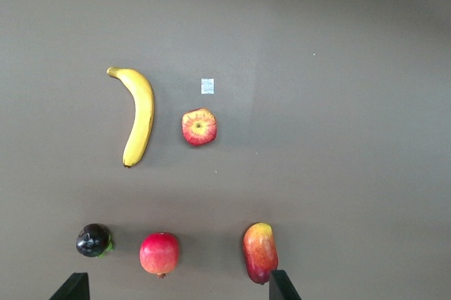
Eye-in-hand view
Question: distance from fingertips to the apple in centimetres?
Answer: 40.7 cm

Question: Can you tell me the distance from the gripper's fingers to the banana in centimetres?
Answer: 43.9 cm

